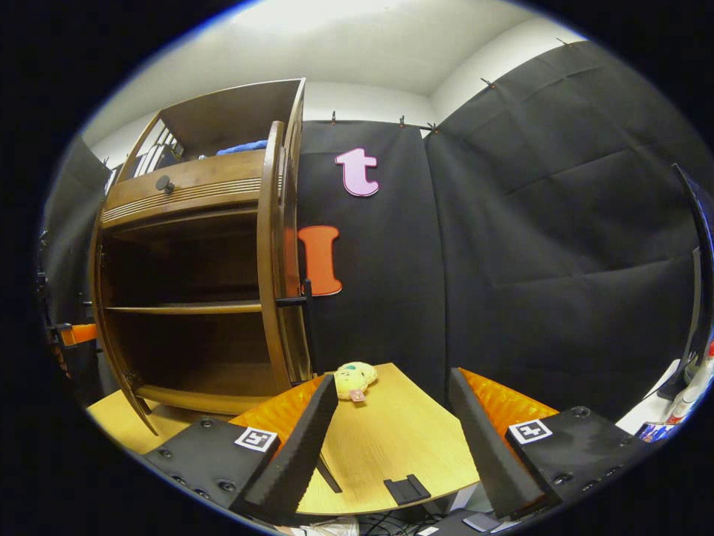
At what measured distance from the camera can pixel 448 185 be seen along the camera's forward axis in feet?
3.49

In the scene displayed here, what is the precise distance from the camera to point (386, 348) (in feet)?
3.49

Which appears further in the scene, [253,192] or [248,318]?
[248,318]

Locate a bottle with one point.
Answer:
(710, 365)

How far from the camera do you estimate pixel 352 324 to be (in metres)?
1.07

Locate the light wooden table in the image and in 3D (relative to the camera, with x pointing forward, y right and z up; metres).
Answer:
(384,454), at (0.379, 0.043, -0.478)

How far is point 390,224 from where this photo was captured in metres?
1.12

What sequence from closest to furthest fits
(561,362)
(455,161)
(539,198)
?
(561,362) → (539,198) → (455,161)

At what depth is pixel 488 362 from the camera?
31.09 inches

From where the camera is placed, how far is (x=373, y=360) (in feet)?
3.47

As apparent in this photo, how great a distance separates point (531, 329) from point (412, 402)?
48.8 centimetres

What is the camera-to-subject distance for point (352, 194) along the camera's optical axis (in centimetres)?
111.3

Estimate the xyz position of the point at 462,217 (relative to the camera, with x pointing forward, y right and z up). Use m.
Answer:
(0.976, 0.472, 0.262)

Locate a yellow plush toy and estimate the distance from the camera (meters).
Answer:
[352, 376], 0.760 meters

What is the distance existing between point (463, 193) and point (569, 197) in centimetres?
53.0

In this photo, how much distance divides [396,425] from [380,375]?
400 millimetres

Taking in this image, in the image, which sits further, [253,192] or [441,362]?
[441,362]

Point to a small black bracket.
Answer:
(406,489)

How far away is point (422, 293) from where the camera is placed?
1.09 metres

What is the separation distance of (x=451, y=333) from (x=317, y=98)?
2.63m

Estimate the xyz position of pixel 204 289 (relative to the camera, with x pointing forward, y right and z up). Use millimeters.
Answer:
(702, -531, -81)
